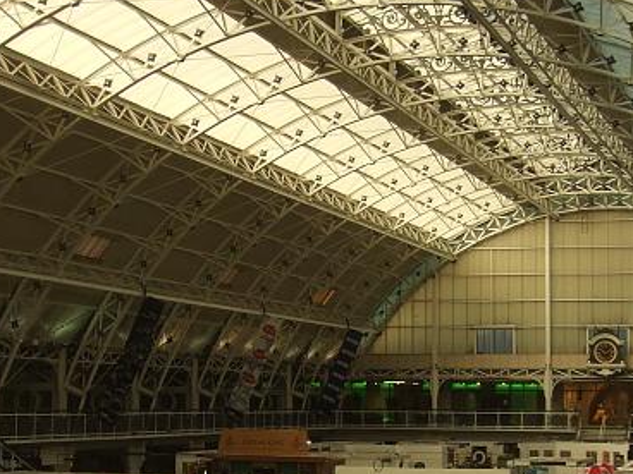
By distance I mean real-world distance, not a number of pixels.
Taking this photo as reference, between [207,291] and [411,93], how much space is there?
15.5 meters

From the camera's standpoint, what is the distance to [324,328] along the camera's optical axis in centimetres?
7189

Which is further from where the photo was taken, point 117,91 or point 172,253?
point 172,253

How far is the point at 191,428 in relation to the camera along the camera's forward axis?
59.5 m

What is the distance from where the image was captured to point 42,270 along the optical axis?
155ft

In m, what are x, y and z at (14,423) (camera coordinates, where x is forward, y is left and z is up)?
(48.36, 10.05, -6.21)

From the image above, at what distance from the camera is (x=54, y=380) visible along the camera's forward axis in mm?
55724

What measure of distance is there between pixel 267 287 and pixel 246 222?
6.67m

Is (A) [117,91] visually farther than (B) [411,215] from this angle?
No

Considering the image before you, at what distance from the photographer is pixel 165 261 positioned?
55023 millimetres

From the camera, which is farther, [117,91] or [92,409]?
[92,409]

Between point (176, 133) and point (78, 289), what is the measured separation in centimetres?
887

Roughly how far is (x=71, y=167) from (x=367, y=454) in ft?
52.4

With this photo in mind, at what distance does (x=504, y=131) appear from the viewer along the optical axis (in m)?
54.5

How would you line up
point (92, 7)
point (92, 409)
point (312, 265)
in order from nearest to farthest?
point (92, 7) < point (92, 409) < point (312, 265)

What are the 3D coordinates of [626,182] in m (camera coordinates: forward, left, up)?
(66.69, -14.39, 2.51)

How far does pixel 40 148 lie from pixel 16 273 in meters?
6.12

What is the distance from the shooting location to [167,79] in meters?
43.4

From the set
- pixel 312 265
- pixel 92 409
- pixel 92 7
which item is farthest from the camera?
pixel 312 265

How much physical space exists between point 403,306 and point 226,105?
32391 mm

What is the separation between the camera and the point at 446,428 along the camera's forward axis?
236 ft

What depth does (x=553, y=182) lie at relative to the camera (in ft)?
229

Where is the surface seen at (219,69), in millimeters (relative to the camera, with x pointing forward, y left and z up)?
(44040, 2964, 5117)
